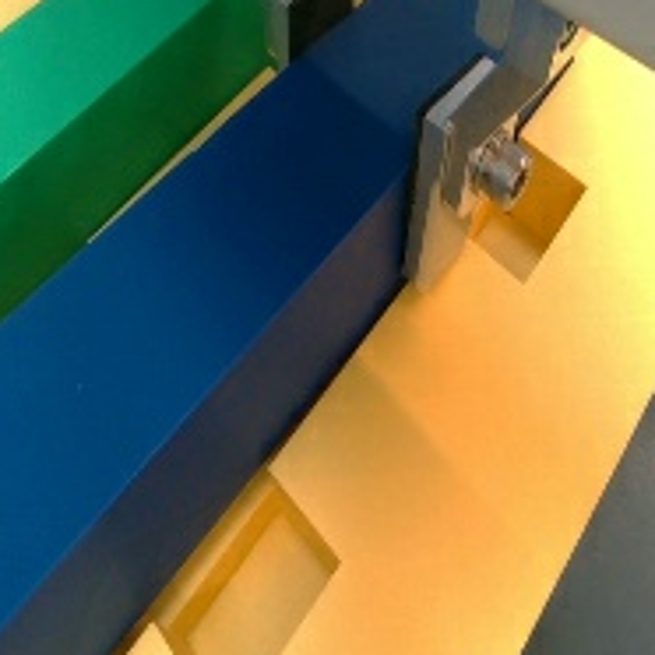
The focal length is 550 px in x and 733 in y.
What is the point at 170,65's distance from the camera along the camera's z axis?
147mm

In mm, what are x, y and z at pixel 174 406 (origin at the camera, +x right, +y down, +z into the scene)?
(-25, 10, 90)

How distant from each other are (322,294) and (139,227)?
3.6cm

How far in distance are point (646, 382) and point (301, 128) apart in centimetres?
9.1

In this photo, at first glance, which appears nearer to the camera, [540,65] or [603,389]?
[540,65]

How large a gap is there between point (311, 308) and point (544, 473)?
5.9 cm

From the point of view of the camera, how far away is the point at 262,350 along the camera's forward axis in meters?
0.10

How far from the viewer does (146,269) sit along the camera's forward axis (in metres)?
0.10

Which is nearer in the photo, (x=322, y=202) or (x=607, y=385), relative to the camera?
(x=322, y=202)

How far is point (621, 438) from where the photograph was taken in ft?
0.40

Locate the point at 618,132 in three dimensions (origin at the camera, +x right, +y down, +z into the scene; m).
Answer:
(0.085, -0.043, 0.158)

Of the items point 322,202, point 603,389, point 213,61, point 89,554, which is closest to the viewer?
point 89,554

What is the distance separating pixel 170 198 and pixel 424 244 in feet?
0.18

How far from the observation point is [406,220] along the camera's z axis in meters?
0.12

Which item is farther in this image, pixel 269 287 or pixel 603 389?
pixel 603 389

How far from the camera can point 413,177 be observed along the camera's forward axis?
11.4 cm

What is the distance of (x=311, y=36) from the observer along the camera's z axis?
13.0 centimetres

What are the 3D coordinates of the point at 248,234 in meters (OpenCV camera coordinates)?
(-0.015, -0.013, 0.104)

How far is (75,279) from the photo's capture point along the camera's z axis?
0.325 feet

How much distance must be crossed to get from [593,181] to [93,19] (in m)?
0.14

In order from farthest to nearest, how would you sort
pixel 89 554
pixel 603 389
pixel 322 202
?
pixel 603 389 → pixel 322 202 → pixel 89 554

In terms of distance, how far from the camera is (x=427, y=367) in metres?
0.13
